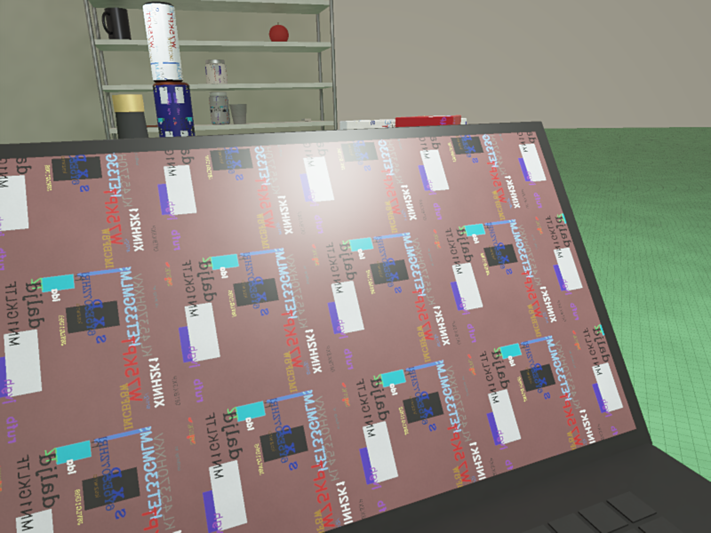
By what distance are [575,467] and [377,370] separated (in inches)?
5.07

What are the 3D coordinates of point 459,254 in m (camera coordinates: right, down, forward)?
(0.062, -0.007, 0.307)

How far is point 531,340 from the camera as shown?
0.998ft

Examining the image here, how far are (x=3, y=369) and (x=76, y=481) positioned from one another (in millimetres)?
58

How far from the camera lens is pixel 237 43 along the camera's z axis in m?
1.931

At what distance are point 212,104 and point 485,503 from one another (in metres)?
2.031

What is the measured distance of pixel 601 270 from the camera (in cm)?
66.7

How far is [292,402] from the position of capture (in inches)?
9.94

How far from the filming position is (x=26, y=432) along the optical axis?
0.216 m

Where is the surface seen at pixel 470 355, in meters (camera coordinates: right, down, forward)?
(0.065, 0.051, 0.289)

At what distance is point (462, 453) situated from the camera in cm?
27.1

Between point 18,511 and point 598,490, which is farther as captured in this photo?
point 598,490

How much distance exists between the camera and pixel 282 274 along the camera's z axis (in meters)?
0.270

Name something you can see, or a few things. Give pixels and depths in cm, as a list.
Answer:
- can [173, 109]: 94.2 cm

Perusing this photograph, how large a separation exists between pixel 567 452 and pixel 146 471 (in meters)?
0.223

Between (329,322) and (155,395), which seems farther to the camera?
(329,322)

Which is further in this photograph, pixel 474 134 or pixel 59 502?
pixel 474 134

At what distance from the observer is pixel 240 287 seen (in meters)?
0.261
